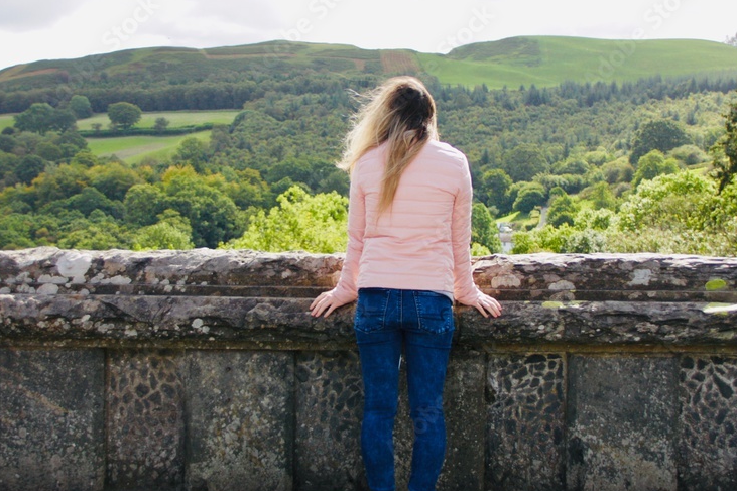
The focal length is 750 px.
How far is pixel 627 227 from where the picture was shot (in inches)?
2443

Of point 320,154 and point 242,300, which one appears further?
point 320,154

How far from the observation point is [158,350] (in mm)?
3072

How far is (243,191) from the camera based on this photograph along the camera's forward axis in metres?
68.1

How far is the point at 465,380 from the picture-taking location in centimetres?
303

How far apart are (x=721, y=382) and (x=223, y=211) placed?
206ft

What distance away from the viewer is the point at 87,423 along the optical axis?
10.1 ft

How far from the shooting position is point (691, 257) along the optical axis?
318 cm

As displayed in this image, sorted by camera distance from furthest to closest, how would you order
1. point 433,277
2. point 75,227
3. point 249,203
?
1. point 249,203
2. point 75,227
3. point 433,277

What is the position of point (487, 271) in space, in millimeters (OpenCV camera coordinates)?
(484, 106, 3074)

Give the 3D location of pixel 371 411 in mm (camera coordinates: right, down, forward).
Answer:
(11, 617, 2818)

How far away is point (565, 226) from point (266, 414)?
2757 inches

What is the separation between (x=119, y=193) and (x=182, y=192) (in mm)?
6942

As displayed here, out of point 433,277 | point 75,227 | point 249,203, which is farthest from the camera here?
point 249,203

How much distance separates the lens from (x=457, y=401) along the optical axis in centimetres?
304

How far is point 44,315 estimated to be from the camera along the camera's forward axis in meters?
2.95

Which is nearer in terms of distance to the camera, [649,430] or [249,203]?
[649,430]

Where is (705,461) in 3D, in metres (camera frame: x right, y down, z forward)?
(1.34, 0.86, 3.03)

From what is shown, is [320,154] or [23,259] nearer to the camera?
[23,259]

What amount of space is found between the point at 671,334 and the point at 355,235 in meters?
1.26

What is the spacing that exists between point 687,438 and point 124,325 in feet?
7.47

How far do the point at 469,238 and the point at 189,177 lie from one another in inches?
2567

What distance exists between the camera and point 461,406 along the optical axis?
3.04 meters
